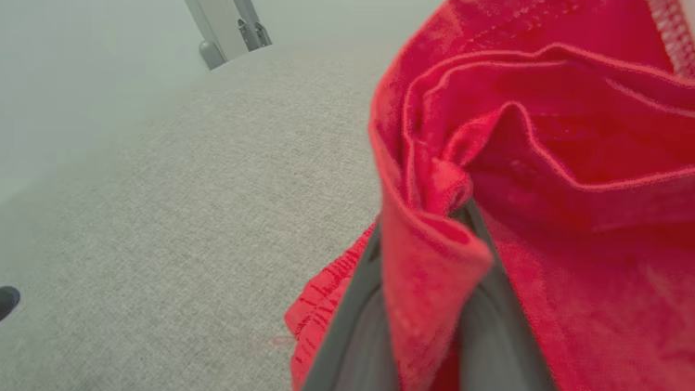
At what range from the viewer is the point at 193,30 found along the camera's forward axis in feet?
3.51

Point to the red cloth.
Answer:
(609,213)

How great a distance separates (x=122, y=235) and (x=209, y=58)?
0.85m

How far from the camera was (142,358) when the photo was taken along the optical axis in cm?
26.2

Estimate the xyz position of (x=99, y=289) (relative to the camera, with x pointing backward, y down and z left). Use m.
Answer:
(-0.317, 0.058, 0.154)

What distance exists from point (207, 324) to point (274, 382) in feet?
0.19

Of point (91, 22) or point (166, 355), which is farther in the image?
point (91, 22)

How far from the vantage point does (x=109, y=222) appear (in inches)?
14.68

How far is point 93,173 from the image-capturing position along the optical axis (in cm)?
45.2

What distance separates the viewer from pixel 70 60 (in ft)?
2.95

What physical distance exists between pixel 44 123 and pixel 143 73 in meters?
0.22

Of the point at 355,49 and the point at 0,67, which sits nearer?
the point at 355,49

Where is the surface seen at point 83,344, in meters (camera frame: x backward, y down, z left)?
(-0.289, 0.084, 0.148)

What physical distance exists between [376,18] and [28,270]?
2.338ft

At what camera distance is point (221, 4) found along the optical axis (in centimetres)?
110.8

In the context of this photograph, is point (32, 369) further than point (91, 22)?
No

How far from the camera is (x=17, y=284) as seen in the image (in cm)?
35.9

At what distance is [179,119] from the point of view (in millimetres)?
487
